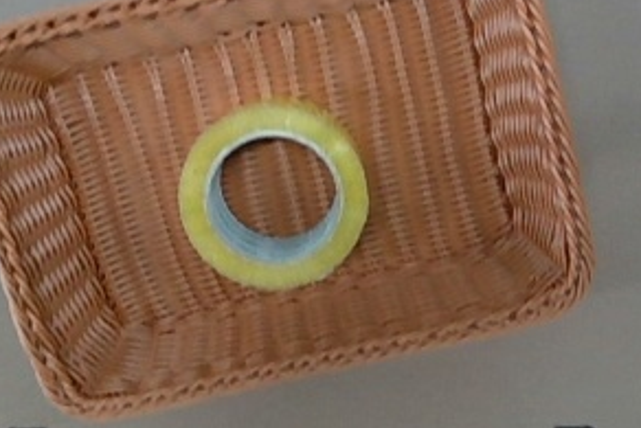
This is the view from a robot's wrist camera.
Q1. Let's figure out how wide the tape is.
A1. Approx. 109 millimeters

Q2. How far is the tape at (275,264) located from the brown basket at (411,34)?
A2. Approx. 166 millimeters

